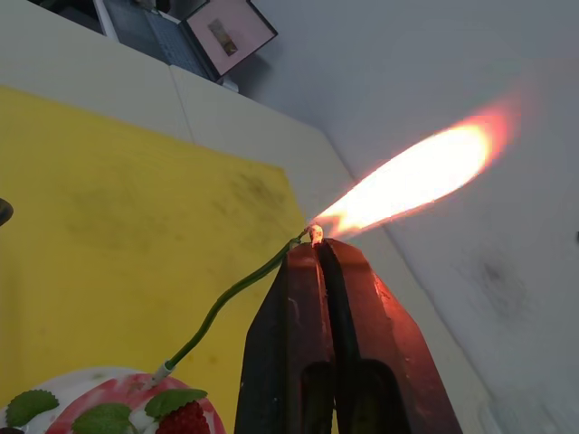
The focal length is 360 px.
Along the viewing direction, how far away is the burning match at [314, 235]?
4.0 inches
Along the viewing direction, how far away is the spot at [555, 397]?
17.7 inches
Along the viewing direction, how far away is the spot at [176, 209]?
13.6 inches
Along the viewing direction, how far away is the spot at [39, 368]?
7.4 inches
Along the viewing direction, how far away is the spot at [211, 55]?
39.6 inches
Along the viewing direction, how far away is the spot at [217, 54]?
39.2 inches
